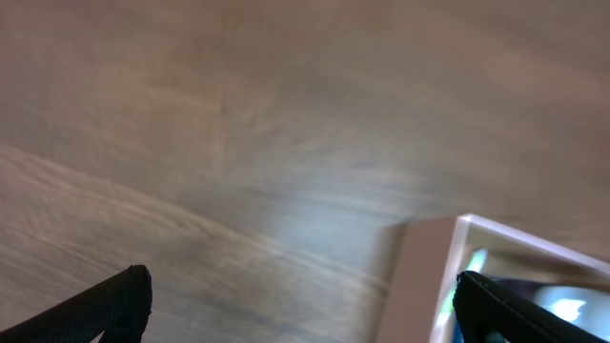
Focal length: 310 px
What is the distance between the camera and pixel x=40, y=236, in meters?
0.294 m
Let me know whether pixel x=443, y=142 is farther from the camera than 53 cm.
No
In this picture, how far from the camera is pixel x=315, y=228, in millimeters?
328 mm
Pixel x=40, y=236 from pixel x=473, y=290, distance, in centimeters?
36.7 cm
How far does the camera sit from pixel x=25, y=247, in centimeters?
29.0 cm
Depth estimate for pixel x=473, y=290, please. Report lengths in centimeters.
8.6 cm
